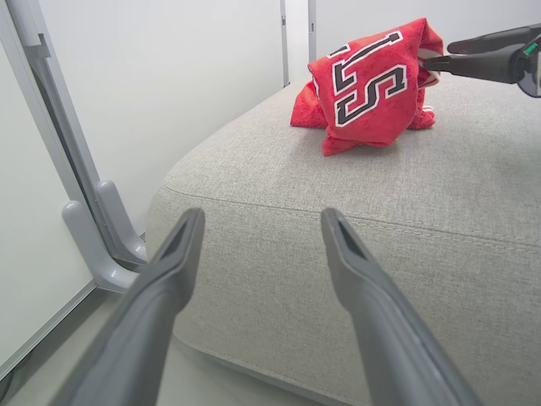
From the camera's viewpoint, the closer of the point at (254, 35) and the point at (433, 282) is the point at (433, 282).
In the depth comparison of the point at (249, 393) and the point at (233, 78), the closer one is the point at (249, 393).
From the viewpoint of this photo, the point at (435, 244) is 228 mm away.
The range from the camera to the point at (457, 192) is 243 mm.
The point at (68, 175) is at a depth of 517 mm.
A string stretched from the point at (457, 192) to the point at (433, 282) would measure 75 mm.
